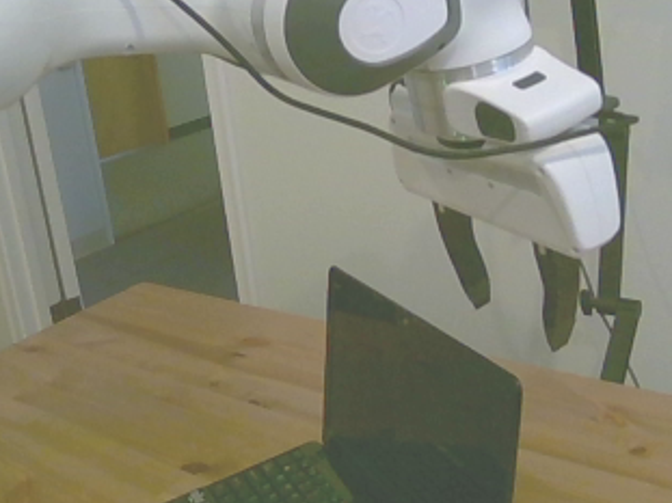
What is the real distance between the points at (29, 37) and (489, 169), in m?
0.317
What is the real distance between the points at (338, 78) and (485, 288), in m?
0.275
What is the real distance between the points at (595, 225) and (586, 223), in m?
0.007
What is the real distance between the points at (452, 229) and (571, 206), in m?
0.157
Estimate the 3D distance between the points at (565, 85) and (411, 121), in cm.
13.8
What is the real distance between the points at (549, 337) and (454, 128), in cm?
17.5
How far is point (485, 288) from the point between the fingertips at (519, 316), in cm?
4.1
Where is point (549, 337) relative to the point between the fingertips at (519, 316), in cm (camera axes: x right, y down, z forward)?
0.9, 0.9, -4.3
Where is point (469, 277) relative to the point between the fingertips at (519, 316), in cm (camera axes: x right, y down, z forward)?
-3.3, -2.7, 2.2
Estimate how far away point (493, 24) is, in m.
0.527
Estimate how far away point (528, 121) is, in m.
0.501
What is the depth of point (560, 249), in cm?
56.1
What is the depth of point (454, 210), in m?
0.650
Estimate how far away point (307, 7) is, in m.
0.472
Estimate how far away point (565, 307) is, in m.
0.594
